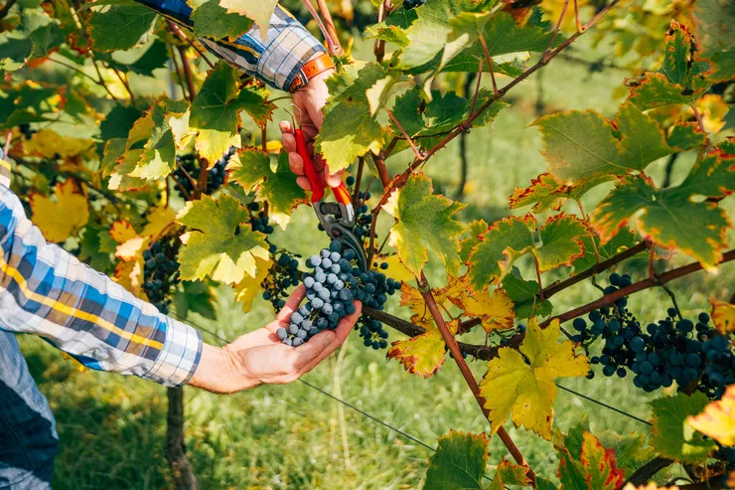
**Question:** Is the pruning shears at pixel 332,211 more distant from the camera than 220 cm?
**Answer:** Nope.

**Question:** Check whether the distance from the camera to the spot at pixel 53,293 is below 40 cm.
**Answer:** Nope.

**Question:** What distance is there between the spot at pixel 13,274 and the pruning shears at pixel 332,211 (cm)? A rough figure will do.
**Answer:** 34 cm.

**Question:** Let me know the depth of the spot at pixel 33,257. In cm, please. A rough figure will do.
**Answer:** 94 cm.

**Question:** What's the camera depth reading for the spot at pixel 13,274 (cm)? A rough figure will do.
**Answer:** 92 cm.

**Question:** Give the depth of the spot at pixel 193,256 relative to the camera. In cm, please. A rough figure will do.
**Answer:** 108 cm.

